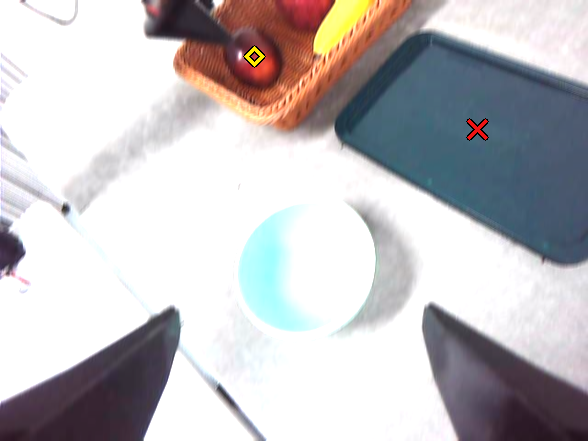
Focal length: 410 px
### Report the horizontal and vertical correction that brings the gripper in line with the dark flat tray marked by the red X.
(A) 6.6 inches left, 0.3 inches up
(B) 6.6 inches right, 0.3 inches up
B

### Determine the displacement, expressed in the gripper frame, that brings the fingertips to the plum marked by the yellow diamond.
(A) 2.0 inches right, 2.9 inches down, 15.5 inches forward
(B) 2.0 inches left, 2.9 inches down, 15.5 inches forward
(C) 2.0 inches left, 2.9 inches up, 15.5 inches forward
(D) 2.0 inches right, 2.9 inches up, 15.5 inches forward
C

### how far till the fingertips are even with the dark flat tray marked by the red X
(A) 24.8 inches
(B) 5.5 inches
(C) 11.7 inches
C

